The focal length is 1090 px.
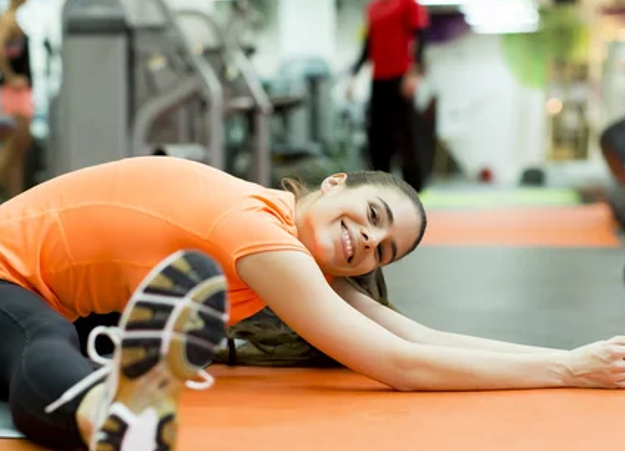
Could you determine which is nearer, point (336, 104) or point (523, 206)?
point (523, 206)

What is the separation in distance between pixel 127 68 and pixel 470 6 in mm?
16320

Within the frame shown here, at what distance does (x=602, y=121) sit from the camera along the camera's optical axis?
20.1 m

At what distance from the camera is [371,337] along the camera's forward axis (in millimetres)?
2131

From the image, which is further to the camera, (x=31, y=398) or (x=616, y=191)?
(x=616, y=191)

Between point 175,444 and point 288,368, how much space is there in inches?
47.6

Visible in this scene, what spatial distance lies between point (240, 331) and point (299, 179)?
57 centimetres

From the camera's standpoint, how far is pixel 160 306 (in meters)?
1.52

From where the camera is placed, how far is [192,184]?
87.5 inches

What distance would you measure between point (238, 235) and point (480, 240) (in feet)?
15.3

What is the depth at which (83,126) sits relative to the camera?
6752 mm

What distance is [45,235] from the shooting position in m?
2.23

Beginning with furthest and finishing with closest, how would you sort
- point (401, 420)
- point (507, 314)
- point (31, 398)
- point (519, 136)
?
point (519, 136) → point (507, 314) → point (401, 420) → point (31, 398)

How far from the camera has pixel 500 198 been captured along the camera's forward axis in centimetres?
1140

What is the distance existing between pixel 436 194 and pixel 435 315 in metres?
8.73

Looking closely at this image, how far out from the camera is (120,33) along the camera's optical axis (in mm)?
6795

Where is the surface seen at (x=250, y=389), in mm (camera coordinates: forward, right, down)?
(2545, -144, 381)

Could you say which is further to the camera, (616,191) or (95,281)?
(616,191)

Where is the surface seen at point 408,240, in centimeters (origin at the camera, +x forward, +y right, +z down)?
(223, 20, 3)

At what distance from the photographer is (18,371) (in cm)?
187

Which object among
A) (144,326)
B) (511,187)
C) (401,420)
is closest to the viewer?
(144,326)

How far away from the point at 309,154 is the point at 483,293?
6986 millimetres

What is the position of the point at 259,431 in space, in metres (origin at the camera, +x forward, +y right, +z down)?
(2.13, -0.10, 0.40)
